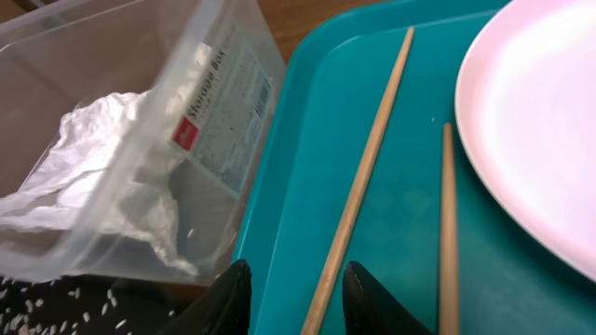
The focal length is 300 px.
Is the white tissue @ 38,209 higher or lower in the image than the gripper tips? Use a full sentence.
In the image, the white tissue @ 38,209 appears higher than the gripper tips.
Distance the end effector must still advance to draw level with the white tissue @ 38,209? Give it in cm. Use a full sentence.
Along the gripper's pointing direction, the white tissue @ 38,209 lies ahead of the fingertips by 6.5 cm.
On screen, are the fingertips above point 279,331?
Yes.
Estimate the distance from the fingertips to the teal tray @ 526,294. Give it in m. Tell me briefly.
The teal tray @ 526,294 sits 0.097 m from the gripper's fingertips.
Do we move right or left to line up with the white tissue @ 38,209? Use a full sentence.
For alignment with the white tissue @ 38,209, the direction of travel is left.
